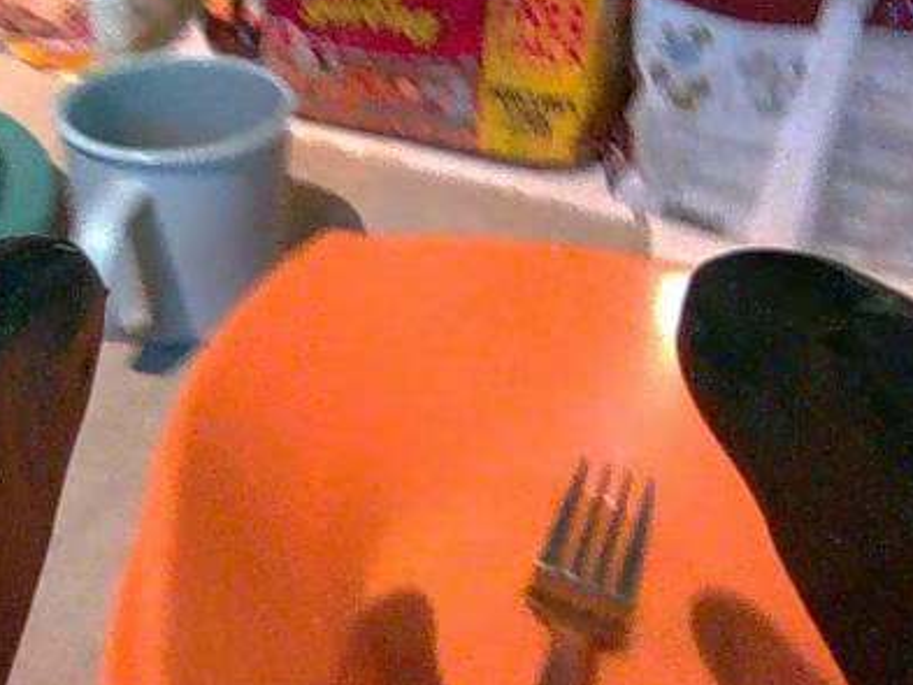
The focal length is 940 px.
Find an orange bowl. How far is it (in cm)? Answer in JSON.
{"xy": [340, 616], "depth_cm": 22.0}
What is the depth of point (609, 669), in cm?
21.6
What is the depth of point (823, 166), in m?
0.36
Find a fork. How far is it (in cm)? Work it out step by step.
Pixel: (588, 570)
Endpoints: (539, 616), (624, 641)
Size in pixels = sqrt((624 - 539)**2 + (641 - 616)**2) = 89 px
Physical size ~ 2.0 cm
Distance = focal length * physical size / size in pixels = 940 * 2.0 / 89 = 21.1 cm
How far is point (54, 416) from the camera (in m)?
0.09
